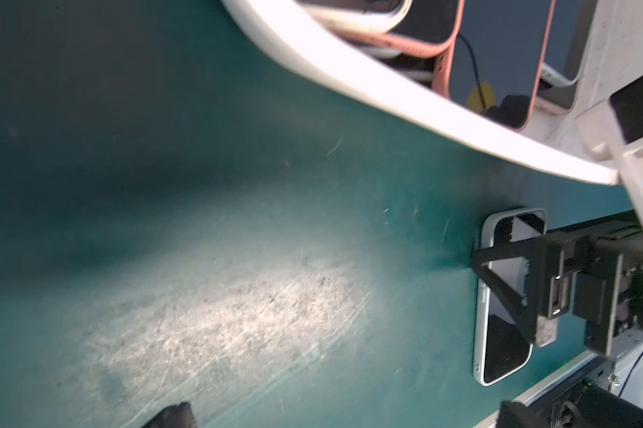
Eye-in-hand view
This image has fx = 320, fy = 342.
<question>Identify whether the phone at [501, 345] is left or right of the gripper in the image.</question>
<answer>From what I can see, right.</answer>
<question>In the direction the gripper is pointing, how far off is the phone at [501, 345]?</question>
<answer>Around 15.0 centimetres to go.</answer>
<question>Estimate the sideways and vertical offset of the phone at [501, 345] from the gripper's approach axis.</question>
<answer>Go 14.1 centimetres right and 13.1 centimetres down.</answer>
